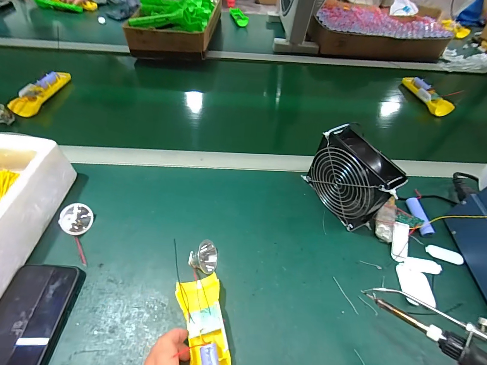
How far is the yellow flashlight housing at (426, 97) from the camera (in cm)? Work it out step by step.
Edges: (403, 77), (448, 114)
Actual size: about 15.4 cm
Size in pixels = sqrt((448 - 403)^2 + (114 - 77)^2) = 58 px
Focal length: about 250 px
Depth = focal length * actual size / size in pixels = 250 * 15.4 / 58 = 66.4 cm
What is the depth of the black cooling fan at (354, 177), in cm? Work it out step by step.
Edges: (323, 132), (391, 197)
Actual size: about 14.7 cm
Size in pixels = sqrt((391 - 323)^2 + (197 - 132)^2) = 94 px
Depth = focal length * actual size / size in pixels = 250 * 14.7 / 94 = 39.1 cm
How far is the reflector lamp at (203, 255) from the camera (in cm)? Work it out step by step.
Edges: (205, 239), (205, 274)
Actual size: about 4.9 cm
Size in pixels = 274 - 239 = 35 px
Depth = focal length * actual size / size in pixels = 250 * 4.9 / 35 = 35.0 cm
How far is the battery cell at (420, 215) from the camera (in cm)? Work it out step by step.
Edges: (410, 197), (428, 234)
Actual size: about 7.0 cm
Size in pixels = sqrt((428 - 410)^2 + (234 - 197)^2) = 41 px
Depth = focal length * actual size / size in pixels = 250 * 7.0 / 41 = 42.7 cm
